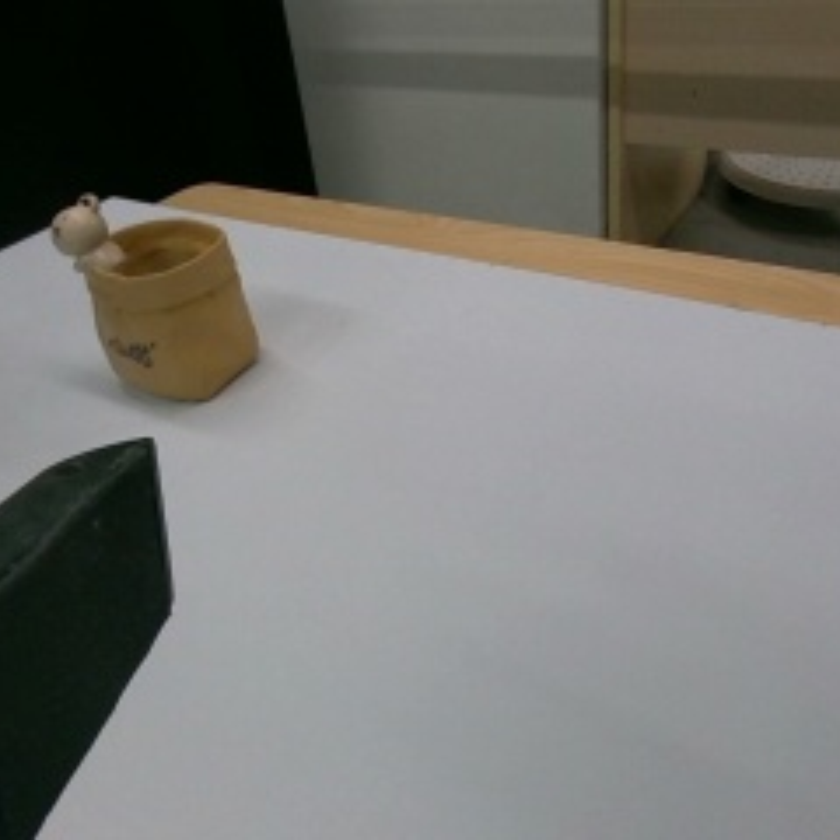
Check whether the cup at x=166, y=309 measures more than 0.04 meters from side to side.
Yes.
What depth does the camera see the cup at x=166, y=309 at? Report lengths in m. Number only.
0.373
